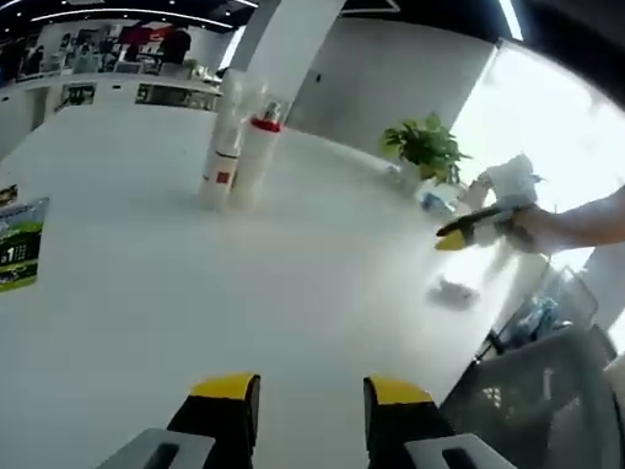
Between the white table located at (x=157, y=295) and the tall white tube located at (x=229, y=111), which is nearer the lens?
a. the white table
b. the tall white tube
a. the white table
Camera distance of the red collar located at (x=265, y=125)?
a. 59.0 cm
b. 18.3 cm
c. 32.9 cm
c. 32.9 cm
How far back from the lens is the small white bottle located at (x=215, y=174)?
a. 31.0 cm
b. 6.8 cm
c. 14.5 cm
a. 31.0 cm
From where the camera stands, is point (x=225, y=59) or point (x=247, y=172) closer?
a. point (x=247, y=172)
b. point (x=225, y=59)
a. point (x=247, y=172)
Could you estimate how far point (x=209, y=123) is from the camera?
a. 77.3 cm
b. 127.4 cm
a. 77.3 cm
What depth does the camera see the potted plant located at (x=427, y=147) at?
a. 142.2 cm
b. 42.8 cm
c. 95.3 cm
d. 63.9 cm
c. 95.3 cm
What distance is point (x=432, y=356) from the camera at?
a. 14.5 cm
b. 26.5 cm
c. 8.0 cm
d. 48.3 cm
b. 26.5 cm
